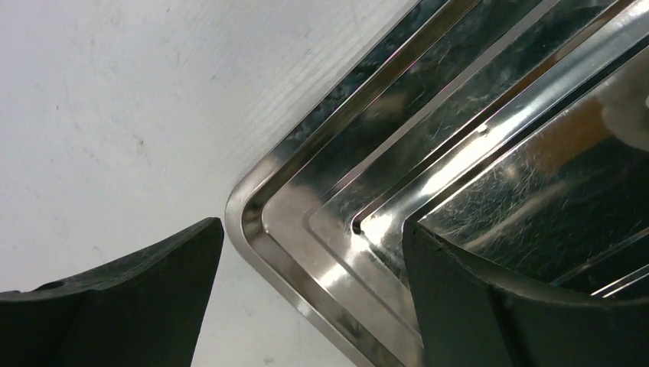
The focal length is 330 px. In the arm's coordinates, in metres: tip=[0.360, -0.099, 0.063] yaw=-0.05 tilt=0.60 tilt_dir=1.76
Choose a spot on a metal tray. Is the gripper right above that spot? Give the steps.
Metal tray: pixel (481, 66)
Spot straight below the gripper: (329, 188)
Gap right in the image ≈ 0.078 m
Gap up in the image ≈ 0.070 m
Image right, in the arm's axes = (cos(yaw), sin(yaw)) = (cos(-0.05), sin(-0.05)) = (0.999, -0.050)
Image up, in the arm's axes = (-sin(yaw), cos(yaw)) = (0.050, 0.999)
Move = gap right × image right + gap up × image up = 0.078 × (0.999, -0.050) + 0.070 × (0.050, 0.999) = (0.081, 0.066) m
Goal = tip + move = (0.360, -0.099) + (0.081, 0.066) = (0.441, -0.033) m
Distance to move = √(0.081² + 0.066²) = 0.104 m
Lined up (within 0.02 m)? 0.104 ≥ 0.02, so no
